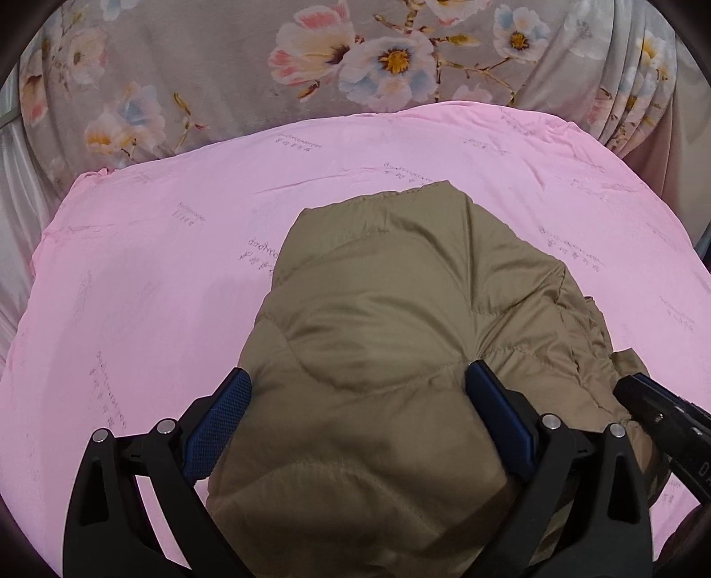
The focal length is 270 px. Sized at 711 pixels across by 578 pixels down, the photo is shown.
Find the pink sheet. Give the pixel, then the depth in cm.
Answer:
(133,276), 28.5 cm

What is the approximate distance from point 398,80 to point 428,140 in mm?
188

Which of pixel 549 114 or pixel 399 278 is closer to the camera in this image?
pixel 399 278

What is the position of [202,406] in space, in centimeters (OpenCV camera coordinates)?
(-5.4, 4.1, 8.0)

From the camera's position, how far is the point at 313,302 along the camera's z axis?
0.412 ft

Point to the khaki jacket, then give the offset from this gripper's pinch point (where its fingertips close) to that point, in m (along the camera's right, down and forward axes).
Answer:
[391, 320], offset (0.015, -0.022, -0.015)

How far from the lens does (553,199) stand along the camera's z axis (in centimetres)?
32.3

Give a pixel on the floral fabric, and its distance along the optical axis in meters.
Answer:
[311,67], 0.418 meters

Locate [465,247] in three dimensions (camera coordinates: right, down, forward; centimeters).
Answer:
(6.1, -2.3, 14.3)

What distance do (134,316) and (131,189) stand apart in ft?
1.15

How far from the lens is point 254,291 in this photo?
0.26m

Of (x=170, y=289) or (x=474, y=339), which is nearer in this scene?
(x=474, y=339)

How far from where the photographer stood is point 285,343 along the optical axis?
12.0cm

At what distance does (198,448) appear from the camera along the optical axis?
0.210ft

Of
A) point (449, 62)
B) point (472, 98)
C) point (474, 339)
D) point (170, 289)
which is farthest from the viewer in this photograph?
point (472, 98)

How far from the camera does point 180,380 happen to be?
197mm

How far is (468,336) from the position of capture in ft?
0.39

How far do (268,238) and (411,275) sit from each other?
227 millimetres

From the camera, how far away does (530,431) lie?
0.205ft
